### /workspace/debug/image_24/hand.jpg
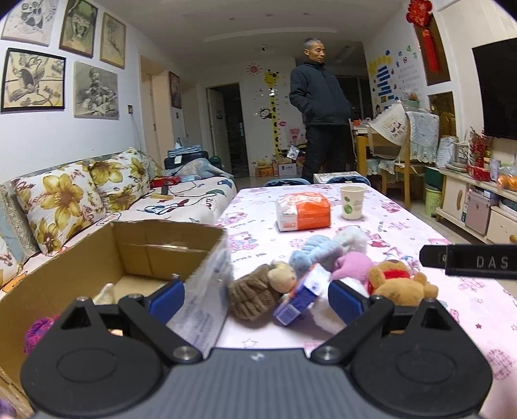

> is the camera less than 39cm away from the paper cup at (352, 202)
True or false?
false
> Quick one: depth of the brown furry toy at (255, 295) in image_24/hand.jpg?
26.0cm
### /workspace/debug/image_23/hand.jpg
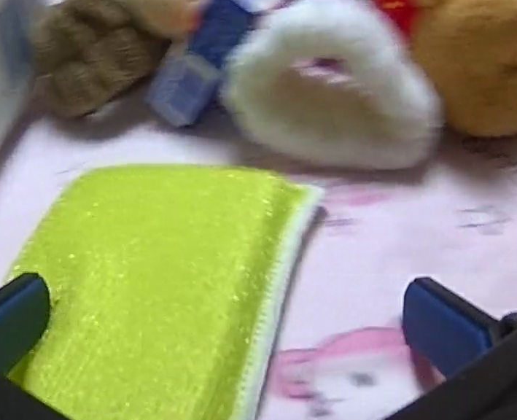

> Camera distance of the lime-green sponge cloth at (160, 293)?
14.0cm
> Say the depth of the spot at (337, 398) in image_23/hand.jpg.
12.8cm
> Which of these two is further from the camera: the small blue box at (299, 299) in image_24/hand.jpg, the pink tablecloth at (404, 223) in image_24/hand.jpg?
the pink tablecloth
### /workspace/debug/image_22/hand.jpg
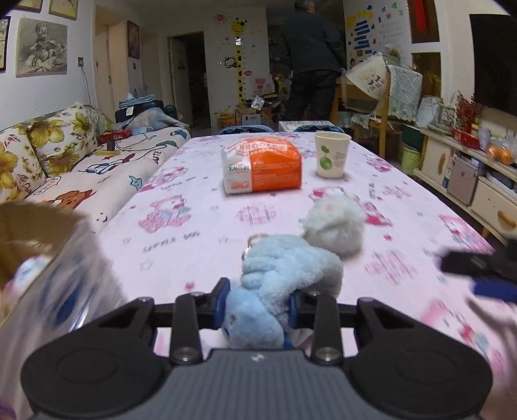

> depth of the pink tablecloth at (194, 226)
28.7cm
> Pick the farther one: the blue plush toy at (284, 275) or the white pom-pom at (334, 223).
the white pom-pom
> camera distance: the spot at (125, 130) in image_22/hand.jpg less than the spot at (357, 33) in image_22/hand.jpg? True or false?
true
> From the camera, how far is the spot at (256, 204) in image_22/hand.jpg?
32.7cm
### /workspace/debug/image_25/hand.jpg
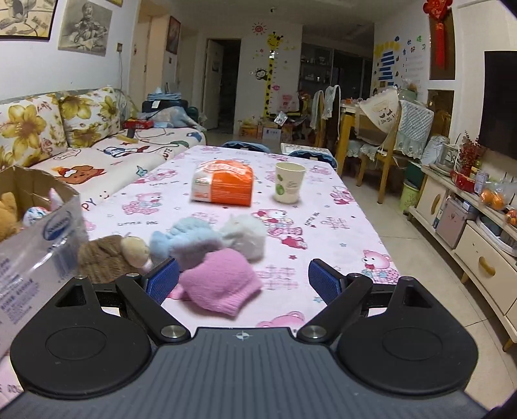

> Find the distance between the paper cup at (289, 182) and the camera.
46.9cm
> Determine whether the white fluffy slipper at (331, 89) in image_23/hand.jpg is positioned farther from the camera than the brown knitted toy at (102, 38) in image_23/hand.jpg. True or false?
false
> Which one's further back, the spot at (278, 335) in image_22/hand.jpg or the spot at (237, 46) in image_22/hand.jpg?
the spot at (237, 46) in image_22/hand.jpg
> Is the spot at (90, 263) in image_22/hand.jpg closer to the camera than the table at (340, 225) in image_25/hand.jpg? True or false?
true
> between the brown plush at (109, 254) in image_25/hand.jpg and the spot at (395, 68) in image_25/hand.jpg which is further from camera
the spot at (395, 68) in image_25/hand.jpg
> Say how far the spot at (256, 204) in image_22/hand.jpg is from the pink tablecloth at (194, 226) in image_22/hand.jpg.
9.0cm
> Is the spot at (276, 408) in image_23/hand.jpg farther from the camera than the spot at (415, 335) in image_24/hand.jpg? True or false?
true
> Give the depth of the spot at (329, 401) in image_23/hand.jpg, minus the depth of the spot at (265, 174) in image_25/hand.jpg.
-54.1cm
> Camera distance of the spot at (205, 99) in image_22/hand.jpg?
399.0cm
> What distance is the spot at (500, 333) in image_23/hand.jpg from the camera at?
10.0cm
